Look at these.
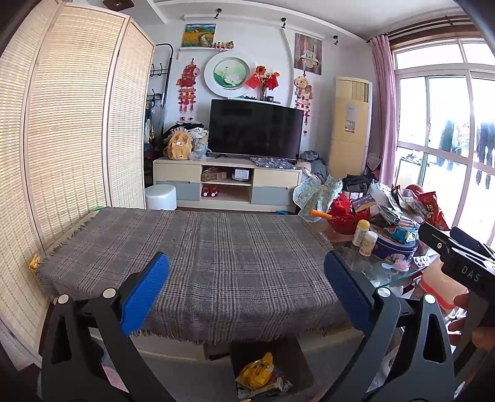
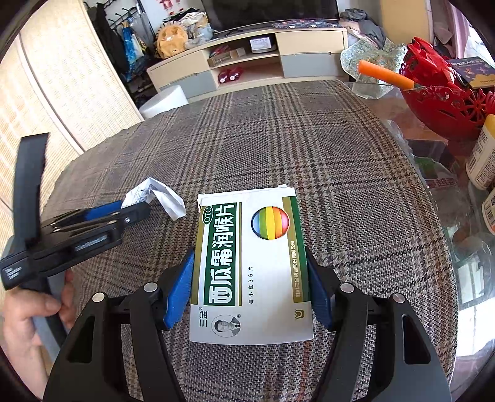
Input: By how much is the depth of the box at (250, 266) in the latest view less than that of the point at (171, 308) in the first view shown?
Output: 0.23 m.
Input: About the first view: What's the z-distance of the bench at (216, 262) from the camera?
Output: 0.51 m.
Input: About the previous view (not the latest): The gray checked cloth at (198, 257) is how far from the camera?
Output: 0.52 m.
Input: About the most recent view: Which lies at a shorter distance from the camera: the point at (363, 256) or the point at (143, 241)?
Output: The point at (363, 256).
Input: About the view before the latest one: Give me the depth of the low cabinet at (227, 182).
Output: 1.87 m.
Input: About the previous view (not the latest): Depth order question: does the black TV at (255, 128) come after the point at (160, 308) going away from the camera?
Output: Yes.
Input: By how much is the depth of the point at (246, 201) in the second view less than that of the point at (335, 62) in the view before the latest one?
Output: 1.83 m.
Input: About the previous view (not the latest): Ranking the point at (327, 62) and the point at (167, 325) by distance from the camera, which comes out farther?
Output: The point at (327, 62).
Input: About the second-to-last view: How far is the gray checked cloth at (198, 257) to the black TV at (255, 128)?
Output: 1.83 m.
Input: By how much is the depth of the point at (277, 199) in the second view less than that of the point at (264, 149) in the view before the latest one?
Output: 2.02 m.
